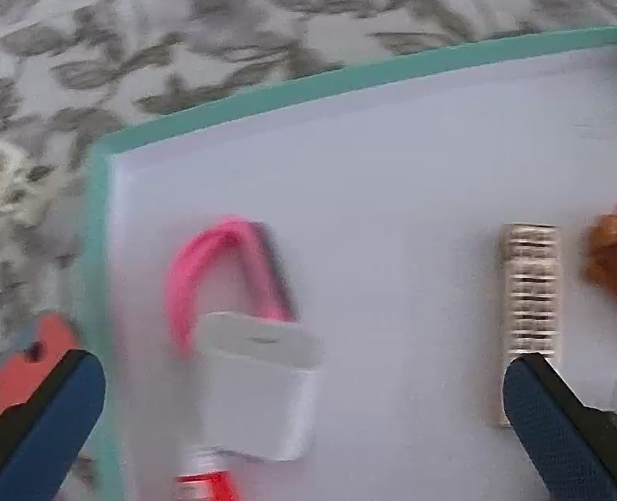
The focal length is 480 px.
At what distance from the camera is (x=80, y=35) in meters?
0.29

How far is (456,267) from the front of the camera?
19.5cm

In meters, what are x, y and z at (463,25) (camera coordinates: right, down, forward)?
(0.090, -0.127, 0.244)

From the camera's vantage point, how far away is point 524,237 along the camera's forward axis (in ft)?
0.58

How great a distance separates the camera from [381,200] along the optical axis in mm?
210

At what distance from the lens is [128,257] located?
22.0 centimetres

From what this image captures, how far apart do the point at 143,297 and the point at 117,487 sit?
8.8 centimetres

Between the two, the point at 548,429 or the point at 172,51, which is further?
the point at 172,51

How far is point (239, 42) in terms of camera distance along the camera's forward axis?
0.26 m

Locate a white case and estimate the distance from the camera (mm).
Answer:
(260, 382), 147 mm

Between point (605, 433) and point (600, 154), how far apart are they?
0.583 feet

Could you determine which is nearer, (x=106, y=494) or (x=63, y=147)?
(x=106, y=494)

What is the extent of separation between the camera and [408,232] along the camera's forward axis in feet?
0.67

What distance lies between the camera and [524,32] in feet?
0.78

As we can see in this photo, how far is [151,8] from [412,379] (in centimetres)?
27.2

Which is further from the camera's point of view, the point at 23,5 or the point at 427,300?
the point at 23,5

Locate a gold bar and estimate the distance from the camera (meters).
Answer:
(530, 286), 0.171 meters

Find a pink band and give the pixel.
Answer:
(206,264)

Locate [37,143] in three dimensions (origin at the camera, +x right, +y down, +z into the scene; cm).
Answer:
(-17.0, -6.4, 26.3)

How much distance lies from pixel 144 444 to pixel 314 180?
14.1 cm
